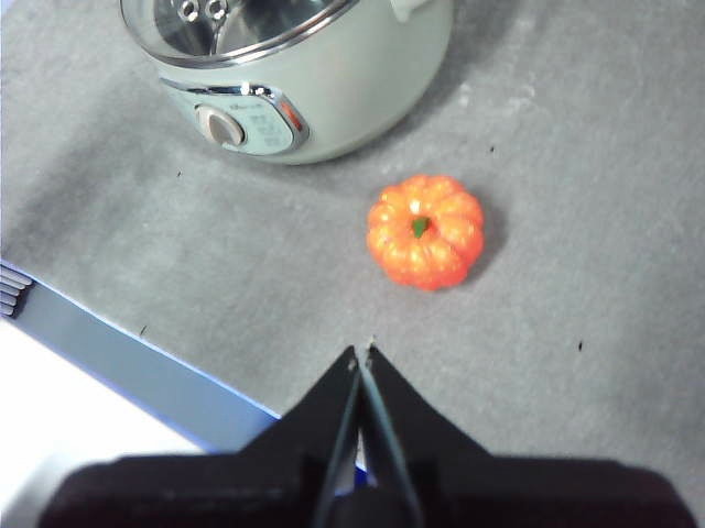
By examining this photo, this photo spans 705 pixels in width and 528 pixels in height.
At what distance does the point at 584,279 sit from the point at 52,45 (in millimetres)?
713

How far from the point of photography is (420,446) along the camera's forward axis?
8.1cm

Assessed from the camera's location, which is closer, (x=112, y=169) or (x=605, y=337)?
(x=605, y=337)

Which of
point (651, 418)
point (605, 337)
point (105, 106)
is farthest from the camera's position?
point (105, 106)

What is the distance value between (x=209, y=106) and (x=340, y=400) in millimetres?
314

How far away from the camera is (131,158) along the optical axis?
0.523 m

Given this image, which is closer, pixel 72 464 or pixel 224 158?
pixel 72 464

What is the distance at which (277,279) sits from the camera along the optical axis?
1.348 feet

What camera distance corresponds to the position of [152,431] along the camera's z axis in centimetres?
39.4

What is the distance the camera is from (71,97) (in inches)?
23.59

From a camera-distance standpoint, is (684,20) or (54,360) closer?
(684,20)

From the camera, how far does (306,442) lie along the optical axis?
8.2 centimetres

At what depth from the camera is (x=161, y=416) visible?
397mm

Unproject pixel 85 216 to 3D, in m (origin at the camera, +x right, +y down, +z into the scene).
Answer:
(-0.282, -0.047, 0.511)

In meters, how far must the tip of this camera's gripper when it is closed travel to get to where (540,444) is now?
0.221

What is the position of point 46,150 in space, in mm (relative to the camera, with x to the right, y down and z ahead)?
(-362, -130, 574)

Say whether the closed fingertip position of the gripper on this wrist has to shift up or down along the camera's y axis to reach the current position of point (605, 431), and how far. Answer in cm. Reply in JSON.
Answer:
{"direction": "down", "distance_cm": 7.5}

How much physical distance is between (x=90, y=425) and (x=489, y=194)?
37.3cm

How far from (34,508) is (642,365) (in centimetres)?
46.3

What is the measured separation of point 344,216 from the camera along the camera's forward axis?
414mm

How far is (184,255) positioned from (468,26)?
12.97 inches

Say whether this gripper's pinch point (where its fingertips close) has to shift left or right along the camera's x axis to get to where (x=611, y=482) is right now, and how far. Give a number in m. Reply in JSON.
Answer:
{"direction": "right", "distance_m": 0.028}

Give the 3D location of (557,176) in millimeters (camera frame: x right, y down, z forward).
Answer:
(145, -63, 367)

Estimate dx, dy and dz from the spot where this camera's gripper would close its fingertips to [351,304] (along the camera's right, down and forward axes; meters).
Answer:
(-0.007, 0.006, 0.248)

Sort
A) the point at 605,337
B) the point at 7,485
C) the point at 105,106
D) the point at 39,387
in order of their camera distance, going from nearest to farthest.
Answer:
the point at 605,337 < the point at 7,485 < the point at 39,387 < the point at 105,106

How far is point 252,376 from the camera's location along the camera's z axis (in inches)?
15.14

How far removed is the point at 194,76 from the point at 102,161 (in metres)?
0.254
